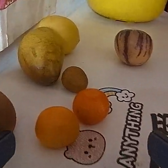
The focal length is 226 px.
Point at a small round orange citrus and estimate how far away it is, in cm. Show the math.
Location: (57, 127)
Edges: (34, 128), (79, 128)
Span in the image = 79 − 34 = 45 px
Actual span ≈ 3.5 cm
Depth = focal length × actual span / span in the image = 226 × 3.5 / 45 = 17.6 cm
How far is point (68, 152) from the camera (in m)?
0.172
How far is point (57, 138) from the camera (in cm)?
16.4
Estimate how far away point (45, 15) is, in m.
0.346
